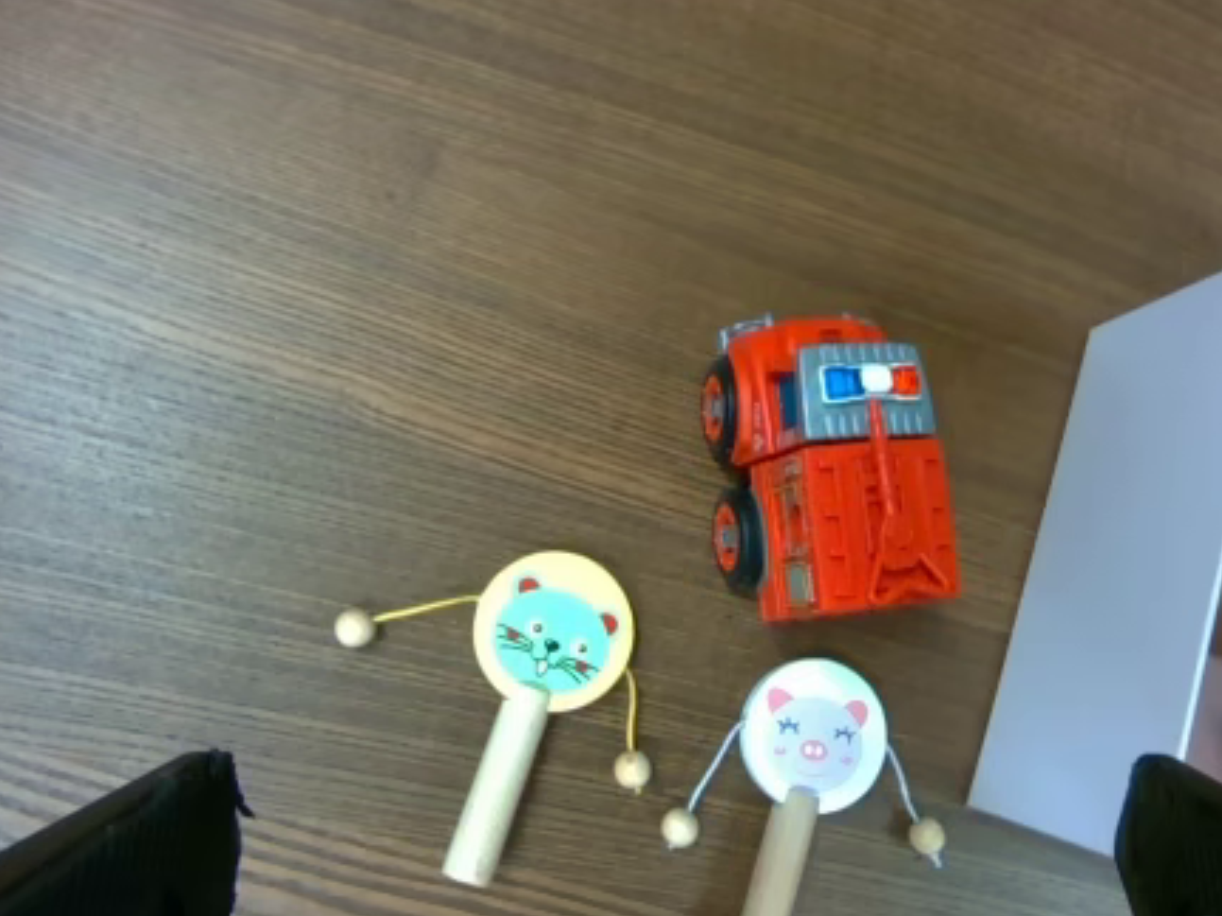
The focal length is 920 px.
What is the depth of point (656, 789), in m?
0.30
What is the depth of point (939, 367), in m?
0.35
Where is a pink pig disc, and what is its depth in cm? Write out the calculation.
Position in the image: (812, 738)
Edge pixels: (743, 716), (883, 751)
Span in pixels = sqrt((883 - 743)^2 + (751 - 716)^2) = 144 px
Real span ≈ 5.0 cm
Depth = focal length * real span / span in pixels = 920 * 5.0 / 144 = 31.9 cm
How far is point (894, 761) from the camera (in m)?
0.31
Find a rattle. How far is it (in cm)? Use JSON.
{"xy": [554, 613], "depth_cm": 28.9}
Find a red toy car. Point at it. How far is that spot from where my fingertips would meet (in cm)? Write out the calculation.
Where the fingertips would meet: at (675, 800), depth ≈ 9.5 cm
Red toy car: at (832, 534), depth ≈ 25.5 cm
Ahead = object depth - fingertip depth = 25.5 - 9.5 = 16.0 cm
Right of the fingertips ≈ 4.2 cm
Down from the fingertips ≈ -1.7 cm
Total distance = sqrt(ahead^2 + right^2 + down^2) = sqrt(16.0^2 + 4.2^2 + (-1.7)^2) = 16.6 cm
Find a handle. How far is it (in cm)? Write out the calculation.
Position in the image: (491, 803)
Edge pixels: (465, 880), (530, 689)
Span in pixels = sqrt((530 - 465)^2 + (880 - 689)^2) = 202 px
Real span ≈ 5.6 cm
Depth = focal length * real span / span in pixels = 920 * 5.6 / 202 = 25.5 cm
